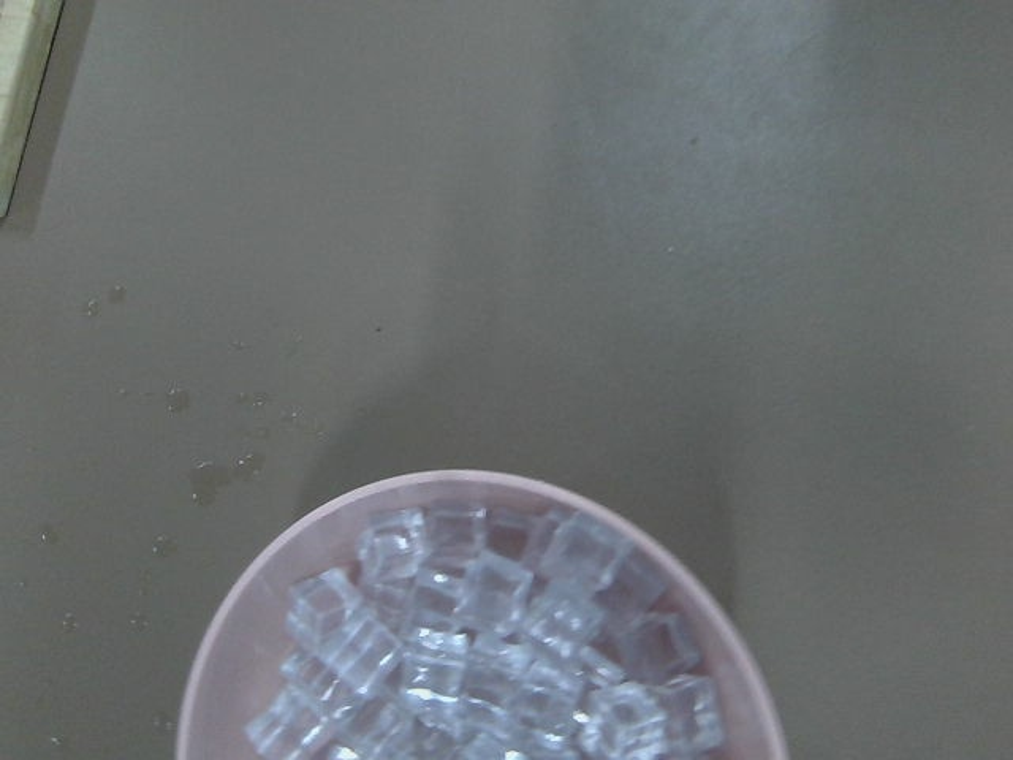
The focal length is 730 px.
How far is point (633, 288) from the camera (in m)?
0.336
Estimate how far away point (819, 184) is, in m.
0.326
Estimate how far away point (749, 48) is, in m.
0.339
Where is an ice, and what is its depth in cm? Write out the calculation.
Pixel: (494, 594)
Edges: (484, 627), (504, 557)
Span in pixels = √((504 - 484)² + (627 - 557)²) = 73 px
Physical span ≈ 2.7 cm
Depth = focal length × physical span / span in pixels = 730 × 2.7 / 73 = 27.0 cm
